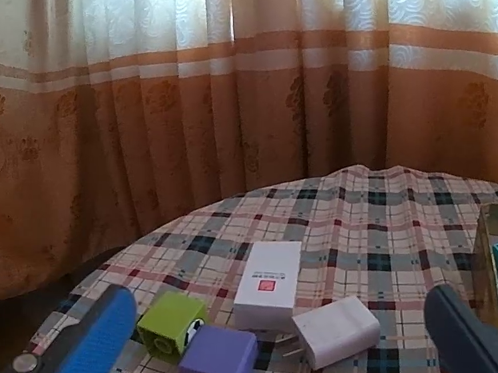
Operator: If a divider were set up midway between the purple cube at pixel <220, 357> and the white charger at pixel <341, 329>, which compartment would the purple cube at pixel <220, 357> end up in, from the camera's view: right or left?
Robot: left
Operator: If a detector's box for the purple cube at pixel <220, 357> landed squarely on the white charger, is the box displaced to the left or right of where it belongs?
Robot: right
